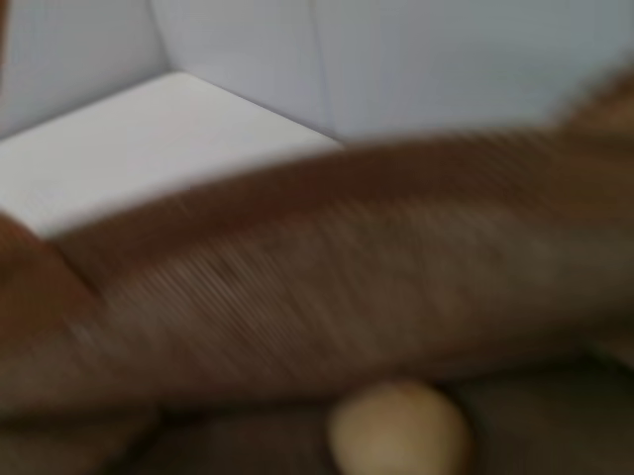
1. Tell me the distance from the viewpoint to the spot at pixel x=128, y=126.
65.5 cm
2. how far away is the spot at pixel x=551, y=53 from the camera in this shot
31.8 cm
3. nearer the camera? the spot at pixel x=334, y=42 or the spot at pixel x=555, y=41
The spot at pixel x=555, y=41
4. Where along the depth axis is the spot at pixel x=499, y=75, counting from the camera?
35.5 cm
